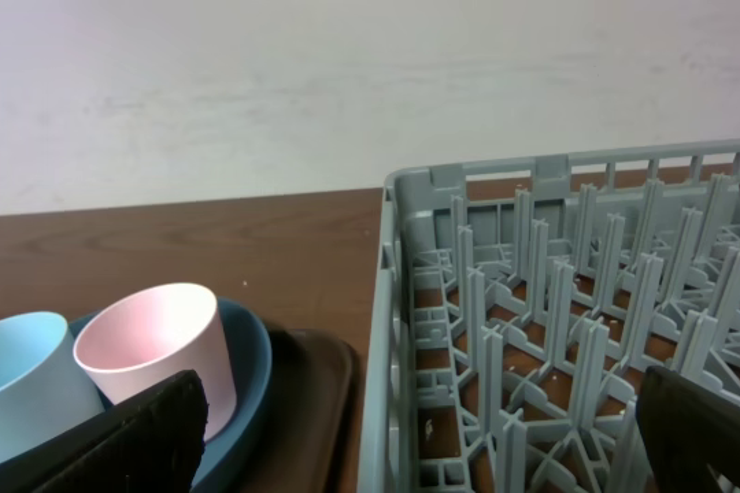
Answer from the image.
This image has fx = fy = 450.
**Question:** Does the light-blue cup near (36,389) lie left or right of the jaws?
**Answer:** Compared with the jaws, the light-blue cup near (36,389) is off to the left.

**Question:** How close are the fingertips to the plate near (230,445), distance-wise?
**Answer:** The gap from the gripper tips to the plate near (230,445) is around 7.0 inches.

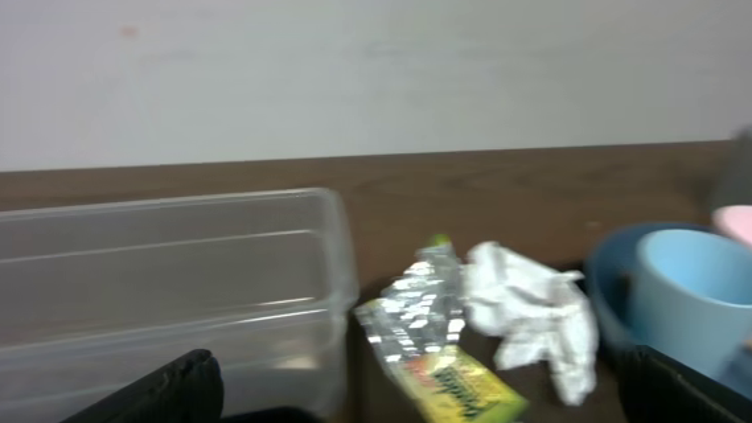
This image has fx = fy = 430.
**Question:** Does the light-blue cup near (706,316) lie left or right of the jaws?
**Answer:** Compared with the jaws, the light-blue cup near (706,316) is off to the right.

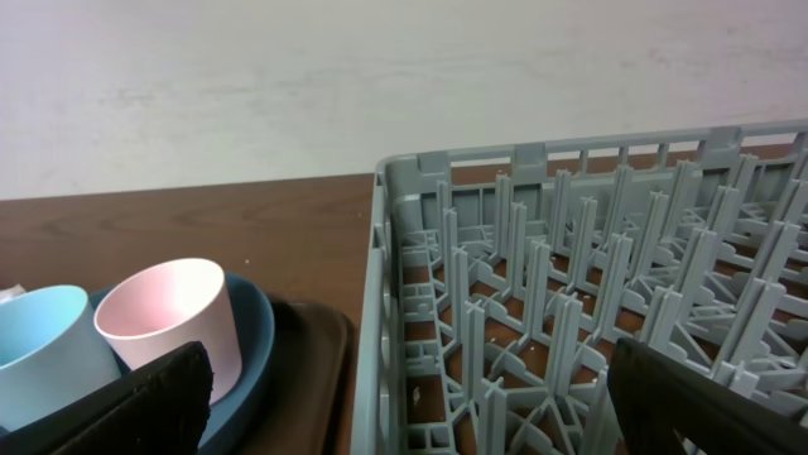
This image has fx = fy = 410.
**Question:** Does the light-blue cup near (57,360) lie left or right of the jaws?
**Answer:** Compared with the jaws, the light-blue cup near (57,360) is off to the left.

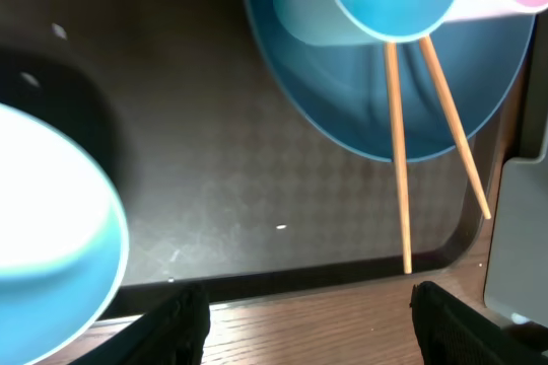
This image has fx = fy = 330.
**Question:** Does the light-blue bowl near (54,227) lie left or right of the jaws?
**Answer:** Compared with the jaws, the light-blue bowl near (54,227) is off to the left.

